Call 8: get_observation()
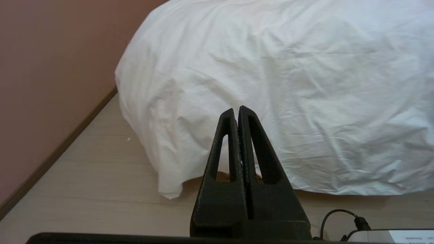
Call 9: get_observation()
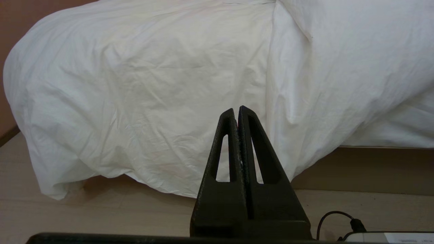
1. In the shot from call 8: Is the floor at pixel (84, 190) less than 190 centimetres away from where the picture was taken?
Yes.
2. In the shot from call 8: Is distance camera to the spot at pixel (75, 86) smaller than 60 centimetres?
No.
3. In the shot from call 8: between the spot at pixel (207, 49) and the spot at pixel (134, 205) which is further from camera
spot at pixel (134, 205)
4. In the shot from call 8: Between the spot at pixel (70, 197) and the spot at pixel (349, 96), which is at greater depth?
spot at pixel (70, 197)
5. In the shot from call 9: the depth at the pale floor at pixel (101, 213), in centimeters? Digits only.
82.8
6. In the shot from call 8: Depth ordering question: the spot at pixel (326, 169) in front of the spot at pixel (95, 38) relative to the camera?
Yes.
